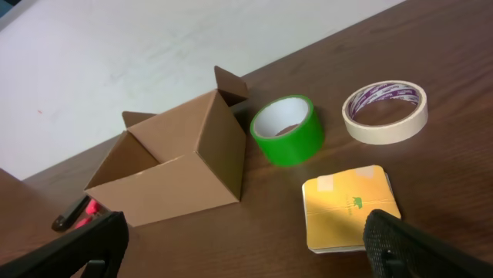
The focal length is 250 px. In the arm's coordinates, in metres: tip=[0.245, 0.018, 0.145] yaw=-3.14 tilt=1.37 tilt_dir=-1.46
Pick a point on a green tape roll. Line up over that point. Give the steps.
Green tape roll: at (290, 147)
Going straight down, the gripper lands: below the picture
Gap right in the picture ≈ -0.005 m
Gap up in the picture ≈ 0.181 m
Picture right, in the arm's axes = (cos(yaw), sin(yaw)) = (cos(-3.14), sin(-3.14)) = (-1.000, -0.002)
Picture up, in the arm's axes = (-sin(yaw), cos(yaw)) = (0.002, -1.000)
Move = gap right × picture right + gap up × picture up = -0.005 × (-1.000, -0.002) + 0.181 × (0.002, -1.000) = (0.005, -0.181) m
Goal = tip + move = (0.245, 0.018) + (0.005, -0.181) = (0.250, -0.163) m
Length of the move = √(0.005² + (-0.181)²) = 0.181 m
Lined up already (within 0.02 m)? 0.181 ≥ 0.02, so no
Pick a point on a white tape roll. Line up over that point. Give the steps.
White tape roll: at (384, 129)
Going straight down, the gripper lands: below the picture
Gap right in the picture ≈ 0.098 m
Gap up in the picture ≈ 0.165 m
Picture right, in the arm's axes = (cos(yaw), sin(yaw)) = (cos(-3.14), sin(-3.14)) = (-1.000, -0.002)
Picture up, in the arm's axes = (-sin(yaw), cos(yaw)) = (0.002, -1.000)
Move = gap right × picture right + gap up × picture up = 0.098 × (-1.000, -0.002) + 0.165 × (0.002, -1.000) = (-0.098, -0.165) m
Goal = tip + move = (0.245, 0.018) + (-0.098, -0.165) = (0.147, -0.147) m
Length of the move = √((-0.098)² + (-0.165)²) = 0.192 m
Lined up already (within 0.02 m)? 0.192 ≥ 0.02, so no
